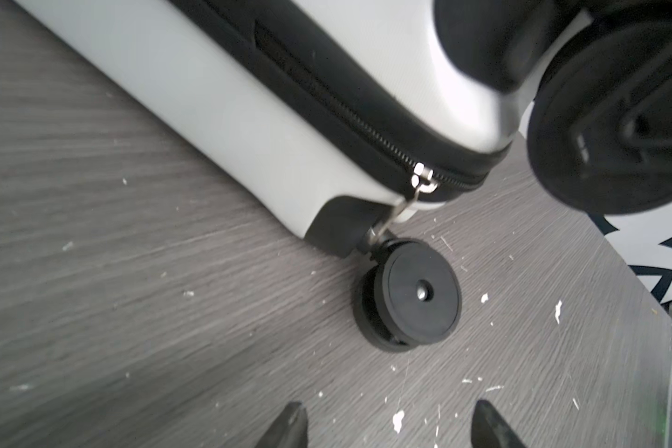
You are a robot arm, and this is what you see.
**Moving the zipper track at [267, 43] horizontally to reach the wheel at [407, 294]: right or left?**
Right

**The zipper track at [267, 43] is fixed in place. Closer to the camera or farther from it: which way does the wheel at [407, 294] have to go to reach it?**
Closer

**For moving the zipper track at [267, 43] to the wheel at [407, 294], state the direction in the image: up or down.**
Down

